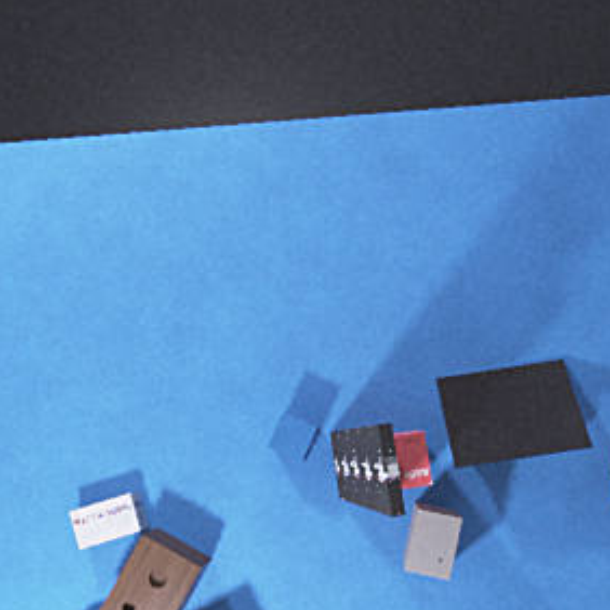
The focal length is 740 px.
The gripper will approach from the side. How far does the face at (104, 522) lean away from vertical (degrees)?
roughly 90 degrees
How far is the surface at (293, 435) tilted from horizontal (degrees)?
roughly 0 degrees
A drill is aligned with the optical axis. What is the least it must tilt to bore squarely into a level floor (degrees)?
roughly 11 degrees
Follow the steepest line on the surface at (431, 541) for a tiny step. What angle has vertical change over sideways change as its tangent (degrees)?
roughly 0 degrees
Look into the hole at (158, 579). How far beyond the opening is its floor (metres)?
roughly 0.008 m
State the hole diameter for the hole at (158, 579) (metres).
roughly 0.019 m
